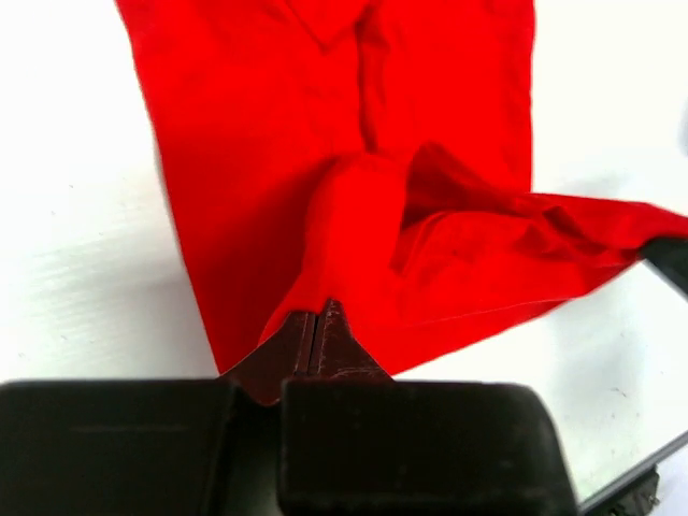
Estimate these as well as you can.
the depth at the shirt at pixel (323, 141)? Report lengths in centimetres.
Around 22.8 centimetres.
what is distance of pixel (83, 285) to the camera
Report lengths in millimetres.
Depth: 196 millimetres.
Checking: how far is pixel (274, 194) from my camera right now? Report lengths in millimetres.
Around 224 millimetres.
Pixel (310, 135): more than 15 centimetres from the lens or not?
Yep.
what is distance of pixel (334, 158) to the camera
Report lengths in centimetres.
Approximately 23.4 centimetres.
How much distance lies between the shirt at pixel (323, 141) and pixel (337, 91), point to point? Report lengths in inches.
About 1.1 inches apart.
